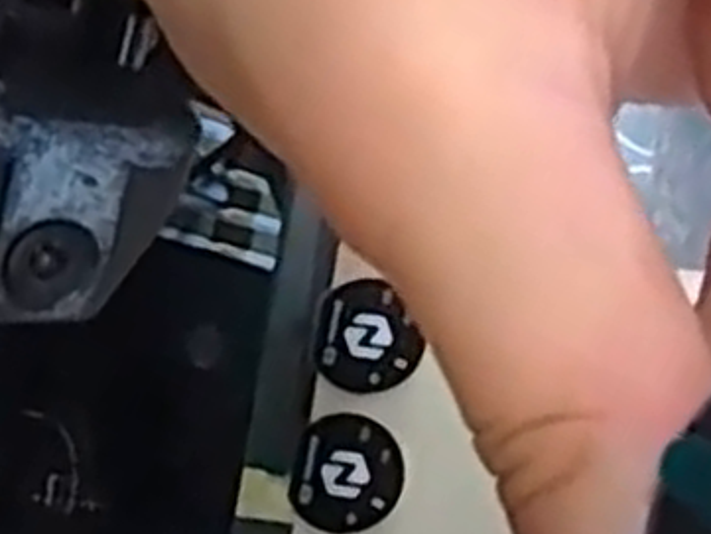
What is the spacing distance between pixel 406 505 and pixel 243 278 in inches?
5.90

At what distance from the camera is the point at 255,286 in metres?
0.413

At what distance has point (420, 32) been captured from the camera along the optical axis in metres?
0.089

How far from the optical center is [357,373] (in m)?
0.288

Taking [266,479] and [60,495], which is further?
[60,495]

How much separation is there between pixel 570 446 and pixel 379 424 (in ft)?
0.635

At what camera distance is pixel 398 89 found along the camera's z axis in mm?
90

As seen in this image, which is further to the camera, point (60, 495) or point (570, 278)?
point (60, 495)

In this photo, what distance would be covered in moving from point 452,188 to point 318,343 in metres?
0.202

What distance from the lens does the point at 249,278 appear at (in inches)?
16.28

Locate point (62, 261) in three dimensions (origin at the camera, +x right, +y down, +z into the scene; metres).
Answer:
(-0.033, -0.001, 0.160)

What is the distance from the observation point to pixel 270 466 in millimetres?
285

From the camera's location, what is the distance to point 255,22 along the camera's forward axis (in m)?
0.095

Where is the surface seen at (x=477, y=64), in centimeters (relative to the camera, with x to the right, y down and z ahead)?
(0.8, -1.3, 8.9)

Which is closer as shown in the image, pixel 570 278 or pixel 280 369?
pixel 570 278

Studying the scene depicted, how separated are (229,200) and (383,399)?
0.485 feet

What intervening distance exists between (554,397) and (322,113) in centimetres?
2.4

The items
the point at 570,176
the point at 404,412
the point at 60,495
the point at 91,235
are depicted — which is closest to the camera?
the point at 570,176

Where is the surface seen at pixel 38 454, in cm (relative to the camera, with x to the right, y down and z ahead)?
(-9.2, 5.4, 40.3)

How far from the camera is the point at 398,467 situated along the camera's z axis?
279 mm

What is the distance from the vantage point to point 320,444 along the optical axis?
283mm

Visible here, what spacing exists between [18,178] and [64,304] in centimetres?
1.7

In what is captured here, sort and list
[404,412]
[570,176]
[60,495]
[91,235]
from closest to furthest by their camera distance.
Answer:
1. [570,176]
2. [91,235]
3. [404,412]
4. [60,495]
